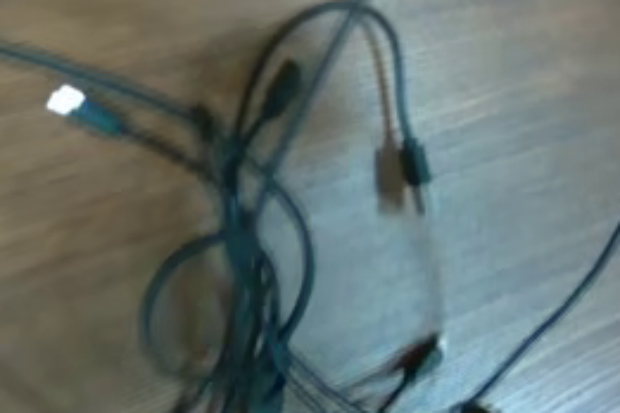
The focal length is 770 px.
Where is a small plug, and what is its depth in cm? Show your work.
Pixel: (67, 103)
Edges: (52, 93), (124, 129)
Size in the image = sqrt((124 - 52)^2 + (129 - 93)^2) = 80 px
True size: about 2.8 cm
Distance from the camera = focal length * true size / size in the image = 770 * 2.8 / 80 = 26.9 cm
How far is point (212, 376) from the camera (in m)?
0.289
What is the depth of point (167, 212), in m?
0.282
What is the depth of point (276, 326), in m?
0.301
